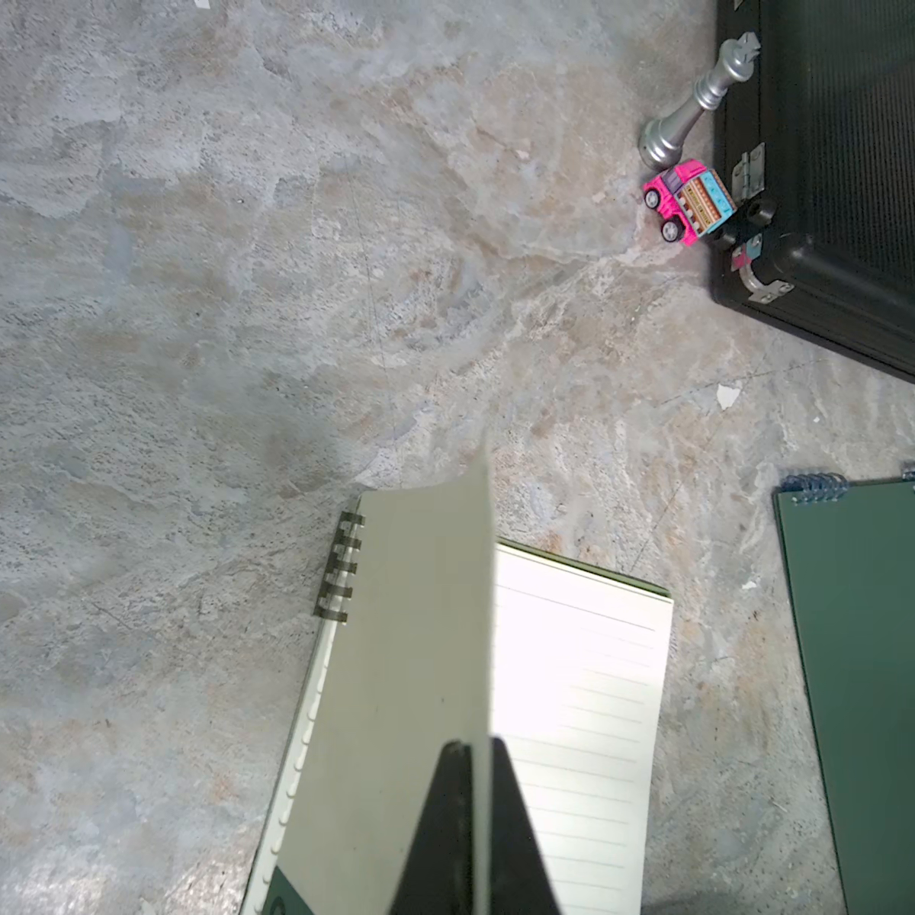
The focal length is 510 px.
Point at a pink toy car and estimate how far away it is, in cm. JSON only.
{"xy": [688, 198], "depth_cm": 31.2}
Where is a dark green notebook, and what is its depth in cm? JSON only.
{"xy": [871, 538], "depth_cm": 35.2}
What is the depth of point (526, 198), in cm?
30.4
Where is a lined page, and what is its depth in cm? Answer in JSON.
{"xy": [582, 630], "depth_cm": 26.9}
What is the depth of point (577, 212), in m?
0.315
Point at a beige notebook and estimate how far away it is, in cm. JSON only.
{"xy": [531, 650], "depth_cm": 25.8}
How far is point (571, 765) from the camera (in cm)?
25.5
